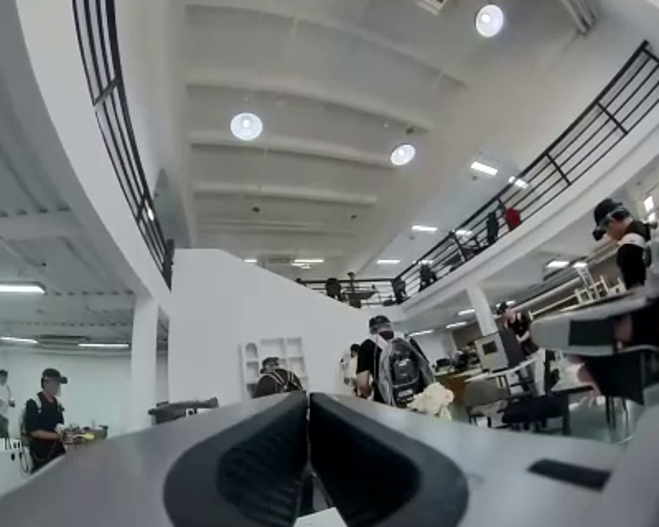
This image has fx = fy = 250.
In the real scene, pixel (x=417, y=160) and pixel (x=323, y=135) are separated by 10 feet, point to point.
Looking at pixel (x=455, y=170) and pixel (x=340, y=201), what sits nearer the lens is pixel (x=455, y=170).
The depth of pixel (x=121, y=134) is 6 feet.
